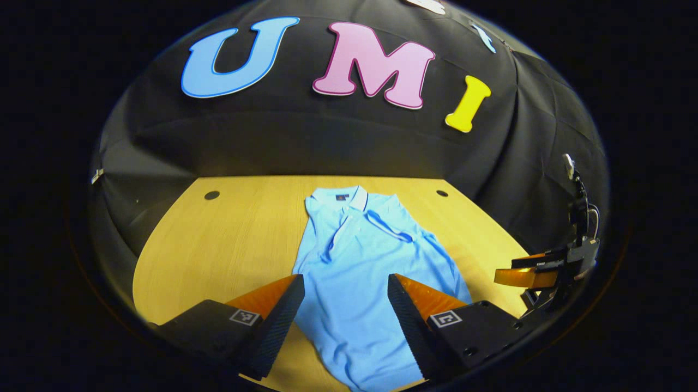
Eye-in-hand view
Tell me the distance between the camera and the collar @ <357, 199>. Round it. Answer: around 50 centimetres
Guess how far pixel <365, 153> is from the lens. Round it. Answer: around 57 centimetres
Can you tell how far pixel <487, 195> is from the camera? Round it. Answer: around 71 centimetres
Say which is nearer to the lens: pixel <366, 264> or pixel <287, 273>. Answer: pixel <287, 273>
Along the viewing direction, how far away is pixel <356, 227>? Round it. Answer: around 39 centimetres
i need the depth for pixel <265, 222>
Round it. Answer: around 36 centimetres
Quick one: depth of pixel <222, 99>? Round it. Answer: around 30 centimetres
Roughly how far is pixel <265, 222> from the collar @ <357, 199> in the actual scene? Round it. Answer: around 26 centimetres
